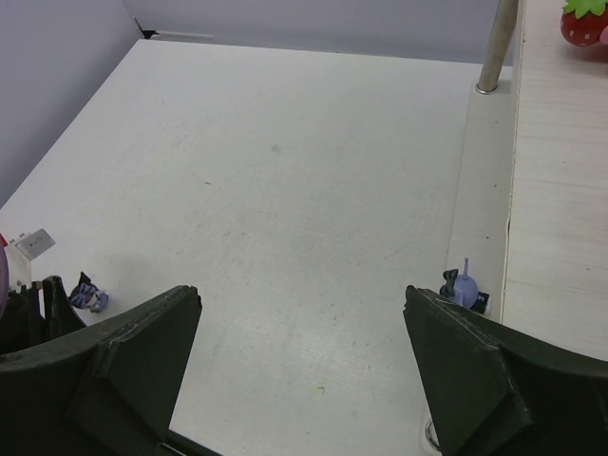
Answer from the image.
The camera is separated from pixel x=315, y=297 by 495 mm.
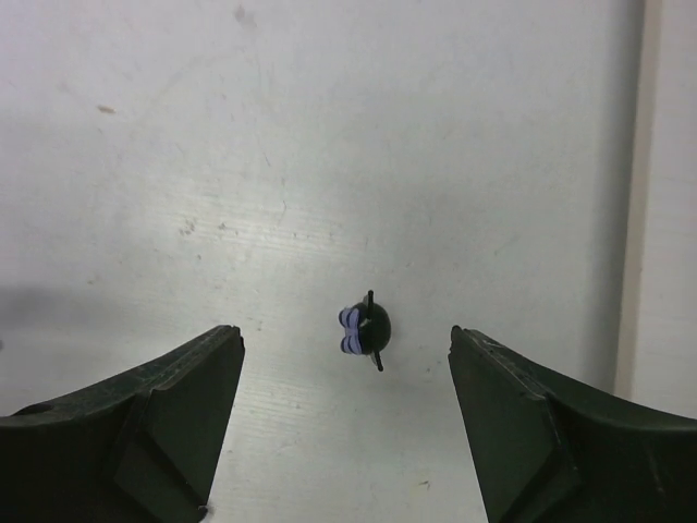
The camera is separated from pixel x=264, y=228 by 327 mm.
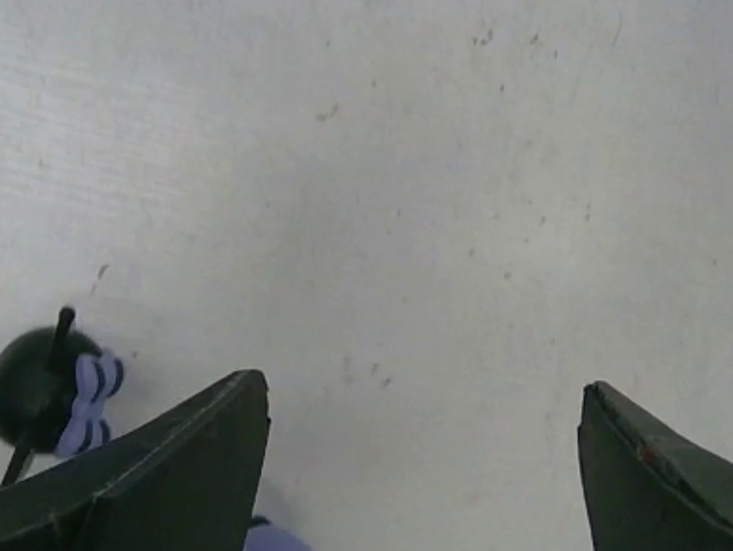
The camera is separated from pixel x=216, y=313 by 281 mm.
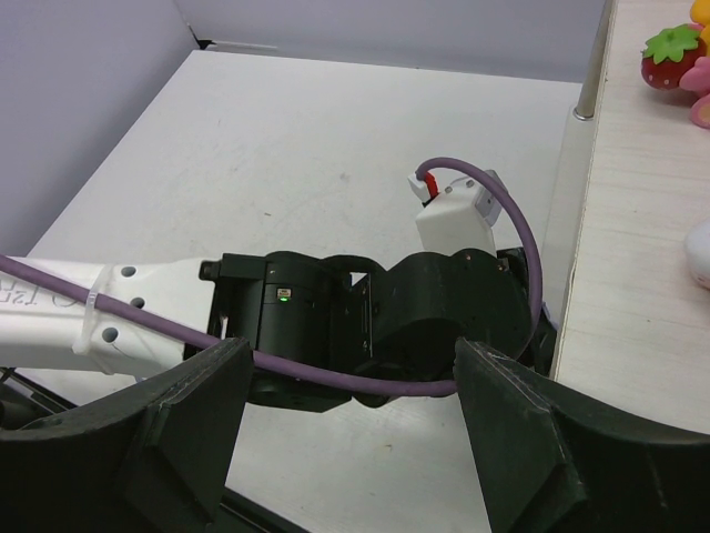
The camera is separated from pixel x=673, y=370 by 126 mm.
